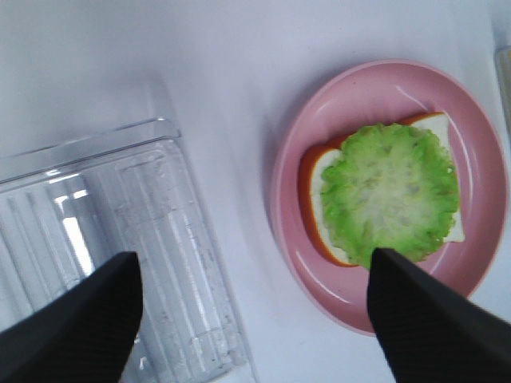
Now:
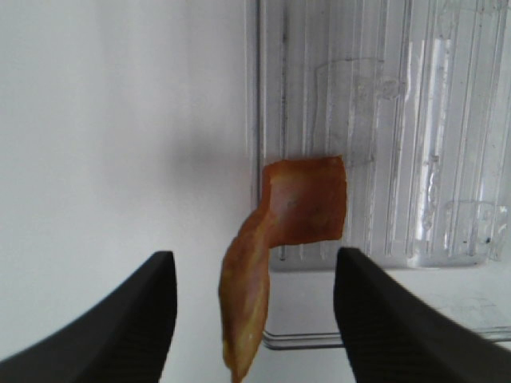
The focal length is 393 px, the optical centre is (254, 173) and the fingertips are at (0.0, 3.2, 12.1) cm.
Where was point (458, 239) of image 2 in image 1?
[208, 360]
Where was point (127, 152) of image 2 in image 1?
out of view
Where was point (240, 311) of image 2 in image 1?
out of view
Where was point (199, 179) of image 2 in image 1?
out of view
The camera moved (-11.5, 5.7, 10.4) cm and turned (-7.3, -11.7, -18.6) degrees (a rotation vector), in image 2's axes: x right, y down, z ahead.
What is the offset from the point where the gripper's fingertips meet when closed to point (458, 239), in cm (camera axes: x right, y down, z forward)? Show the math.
In image 1: (208, 360)
Lens distortion: small
With the camera's turn undone = (208, 360) rotated by (7.3, 11.7, 18.6) degrees = (242, 290)
Disparity in x = 242 − 458 = -216 px
Pixels from centre = 242 − 254 = -12 px
Depth = (focal length × move right − pixels from centre × move ahead) / disparity = (393 × (-11.5) − (-12) × 10.4) / (-216) = (-4519.5 − (-124.8)) / (-216) = -4394.7 / (-216) = 20.3 cm
Right of the camera = (x − centre x) × depth / focal length = (458 − 254) × 20.3 / 393 = 10.5 cm
Down from the camera = (y − centre y) × depth / focal length = (239 − 173) × 20.3 / 393 = 3.4 cm
From the fingertips = (right, down, depth) − fingertips = (10.5, 3.4, 20.3) − (0.0, 3.2, 12.1) = (10.5, 0.2, 8.2) cm
Between the fingers? no
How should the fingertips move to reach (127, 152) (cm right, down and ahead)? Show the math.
In image 1: out of view, so can't triangulate
Depth by eye ≈ 18.5 cm
Right of the camera = (x − centre x) × depth / focal length = (127 − 254) × 18.5 / 393 = -6.0 cm
Down from the camera = (y − centre y) × depth / focal length = (152 − 173) × 18.5 / 393 = -1.0 cm
From the fingertips = (right, down, depth) − fingertips = (-6.0, -1.0, 18.5) − (0.0, 3.2, 12.1) = (-6.0, -4.2, 6.4) cm
Between the fingers? no
